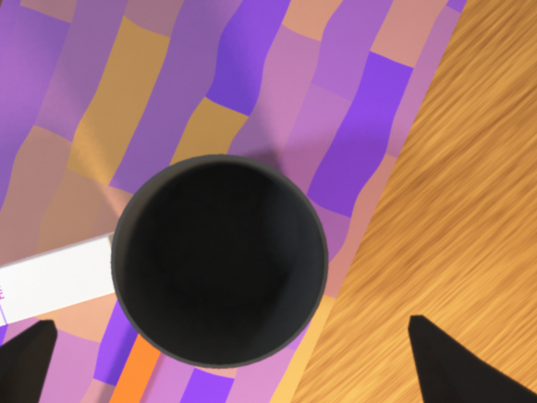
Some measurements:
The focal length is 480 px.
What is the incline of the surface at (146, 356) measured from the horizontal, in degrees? 0
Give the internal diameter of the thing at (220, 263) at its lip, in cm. 10.0
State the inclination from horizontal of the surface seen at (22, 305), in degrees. 0
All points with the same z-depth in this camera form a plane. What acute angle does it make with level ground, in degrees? 4
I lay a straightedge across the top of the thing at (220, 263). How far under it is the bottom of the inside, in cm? 9.9
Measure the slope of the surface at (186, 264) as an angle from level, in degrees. 0
